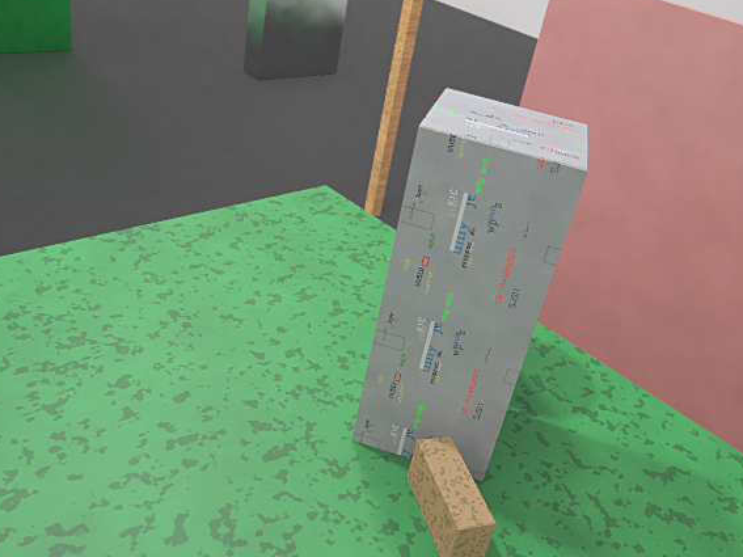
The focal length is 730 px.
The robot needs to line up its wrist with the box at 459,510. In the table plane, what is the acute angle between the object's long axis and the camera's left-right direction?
73 deg

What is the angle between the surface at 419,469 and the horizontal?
90 deg

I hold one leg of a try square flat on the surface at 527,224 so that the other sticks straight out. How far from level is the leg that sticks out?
0 deg

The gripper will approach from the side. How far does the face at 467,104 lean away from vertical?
90 deg

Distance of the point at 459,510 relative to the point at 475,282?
117mm

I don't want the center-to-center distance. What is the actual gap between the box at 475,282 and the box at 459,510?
4mm

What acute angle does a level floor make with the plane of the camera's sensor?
59 deg

